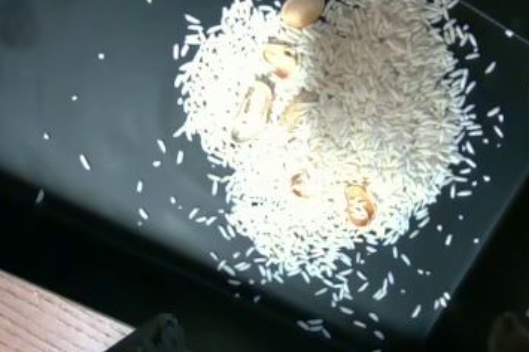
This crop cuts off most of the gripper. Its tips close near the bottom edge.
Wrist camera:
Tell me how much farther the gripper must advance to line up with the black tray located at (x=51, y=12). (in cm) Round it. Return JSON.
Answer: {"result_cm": 13}
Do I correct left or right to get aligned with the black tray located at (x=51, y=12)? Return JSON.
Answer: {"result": "left"}
